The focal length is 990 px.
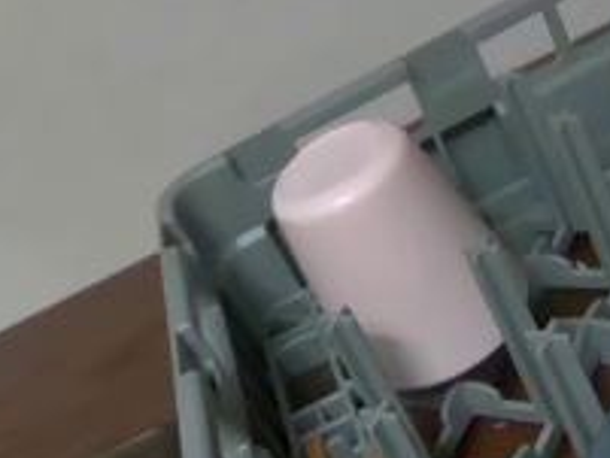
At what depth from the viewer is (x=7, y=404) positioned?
58.2 centimetres

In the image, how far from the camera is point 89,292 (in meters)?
0.66

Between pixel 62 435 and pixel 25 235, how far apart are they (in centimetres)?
16.2

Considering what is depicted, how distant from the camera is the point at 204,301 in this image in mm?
418

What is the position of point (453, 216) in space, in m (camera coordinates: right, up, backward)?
(0.052, 0.005, -0.372)

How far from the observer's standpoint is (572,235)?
0.47 meters

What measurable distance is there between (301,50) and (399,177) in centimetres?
27.8

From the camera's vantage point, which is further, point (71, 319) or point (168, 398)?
point (71, 319)

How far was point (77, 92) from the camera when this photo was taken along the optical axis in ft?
1.99

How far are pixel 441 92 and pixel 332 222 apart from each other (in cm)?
15.0

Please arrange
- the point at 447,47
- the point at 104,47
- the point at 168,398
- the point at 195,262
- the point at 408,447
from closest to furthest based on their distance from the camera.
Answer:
1. the point at 408,447
2. the point at 195,262
3. the point at 447,47
4. the point at 168,398
5. the point at 104,47

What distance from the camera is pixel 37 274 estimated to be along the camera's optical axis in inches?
25.75

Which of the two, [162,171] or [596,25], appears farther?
[162,171]

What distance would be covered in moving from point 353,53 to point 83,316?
24.2 cm

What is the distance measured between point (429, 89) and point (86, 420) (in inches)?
9.96

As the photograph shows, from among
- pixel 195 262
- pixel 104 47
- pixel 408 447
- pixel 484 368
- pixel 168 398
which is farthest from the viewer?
pixel 104 47

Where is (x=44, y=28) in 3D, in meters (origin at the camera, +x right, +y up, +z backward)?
(-0.161, 0.123, -0.585)

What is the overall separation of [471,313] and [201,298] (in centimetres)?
11.1

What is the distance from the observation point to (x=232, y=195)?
1.590 ft

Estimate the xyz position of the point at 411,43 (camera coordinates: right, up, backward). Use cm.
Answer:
(6.4, 11.6, -62.6)

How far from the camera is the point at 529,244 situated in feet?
1.58

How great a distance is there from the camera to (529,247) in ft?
1.58

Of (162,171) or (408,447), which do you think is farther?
(162,171)
